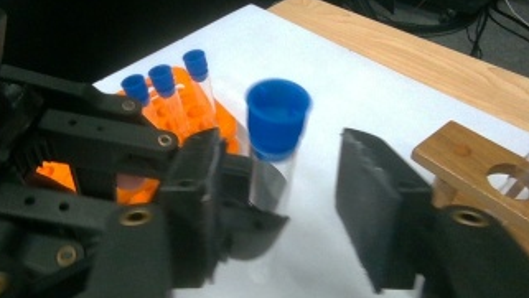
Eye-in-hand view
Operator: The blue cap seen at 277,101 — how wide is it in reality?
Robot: 0.014 meters.
